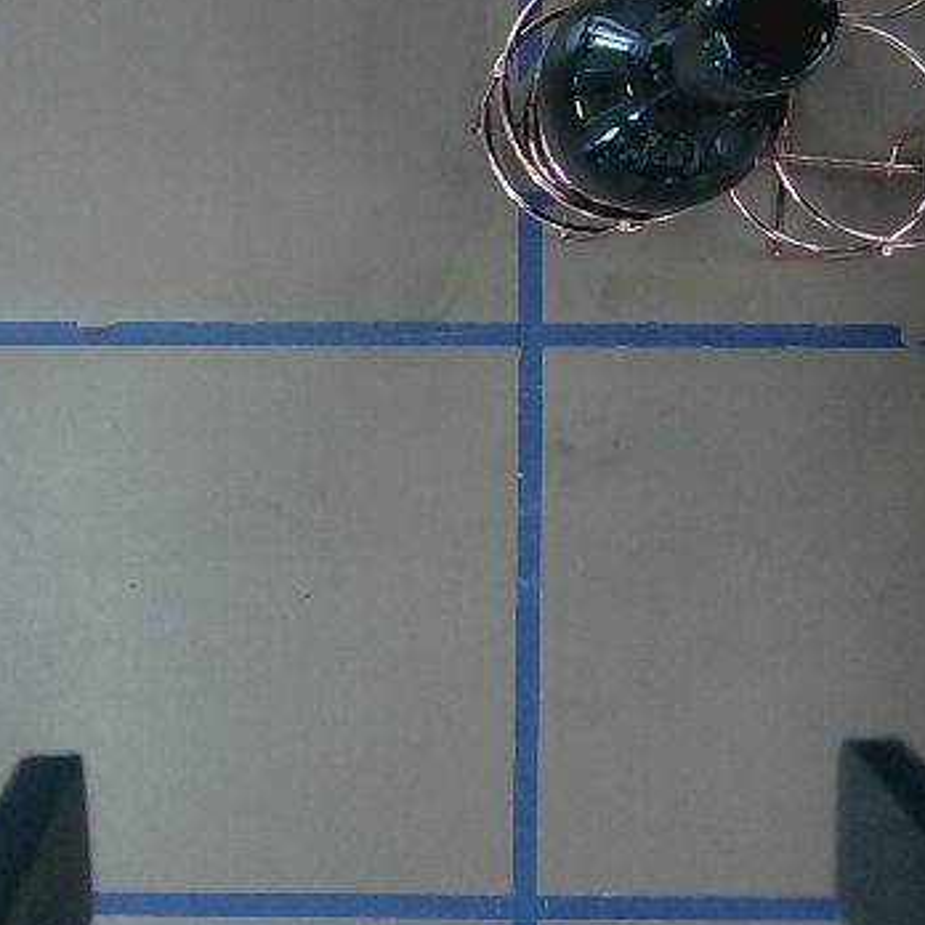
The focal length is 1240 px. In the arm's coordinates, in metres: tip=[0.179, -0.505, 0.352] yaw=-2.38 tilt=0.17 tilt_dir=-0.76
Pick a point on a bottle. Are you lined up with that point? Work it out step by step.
Bottle: at (671, 67)
Spot straight below the gripper: (402, 512)
Error right in the picture ≈ 0.067 m
Error up in the picture ≈ 0.130 m
Picture right, in the arm's axes = (cos(yaw), sin(yaw)) = (cos(-2.38), sin(-2.38)) = (-0.724, -0.690)
Picture up, in the arm's axes = (-sin(yaw), cos(yaw)) = (0.690, -0.724)
Move = error right · picture right + error up · picture up = 0.067 · (-0.724, -0.690) + 0.130 · (0.690, -0.724) = (0.041, -0.140) m
Target = tip + move = (0.179, -0.505) + (0.041, -0.140) = (0.220, -0.645) m
Distance to move = √(0.041² + (-0.140)²) = 0.146 m
Lined up (within 0.02 m)? 0.146 ≥ 0.02, so no
